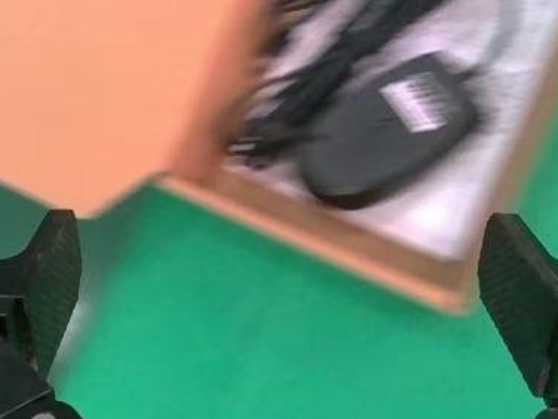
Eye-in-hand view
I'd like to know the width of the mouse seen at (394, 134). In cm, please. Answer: I'd put it at 5.9 cm.
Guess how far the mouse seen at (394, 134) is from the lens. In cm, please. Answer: 34.6 cm, roughly.
